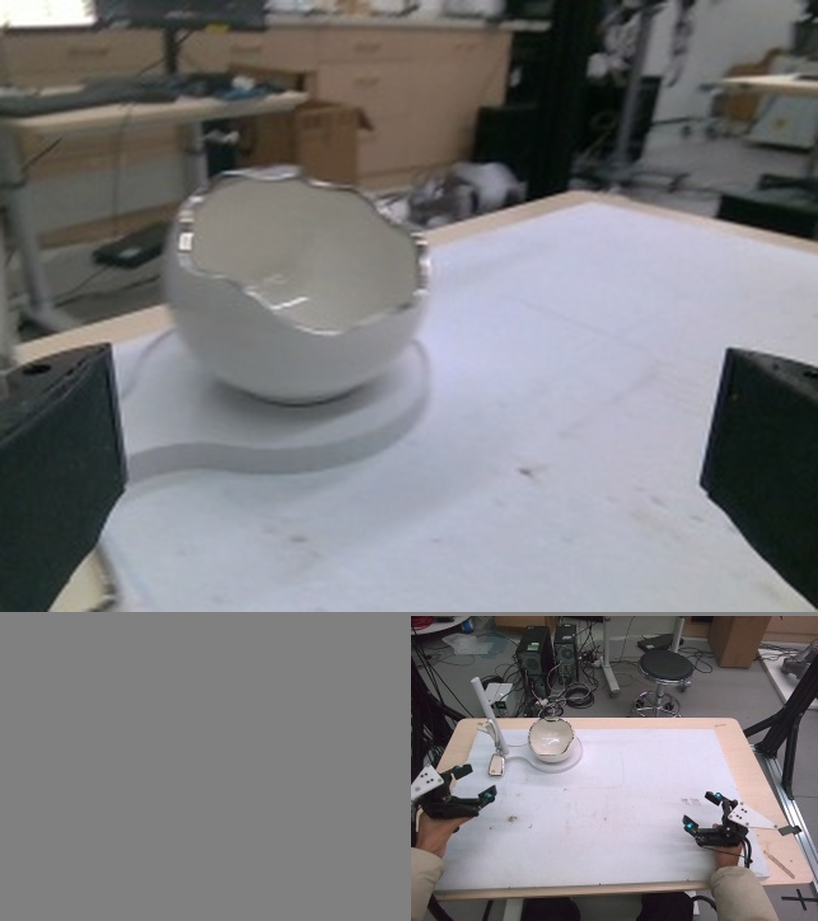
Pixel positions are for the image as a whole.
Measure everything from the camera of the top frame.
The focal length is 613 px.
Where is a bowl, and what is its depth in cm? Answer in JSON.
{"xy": [296, 301], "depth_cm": 35.7}
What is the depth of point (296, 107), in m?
2.152
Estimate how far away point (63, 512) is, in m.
0.074
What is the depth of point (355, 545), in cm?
25.1
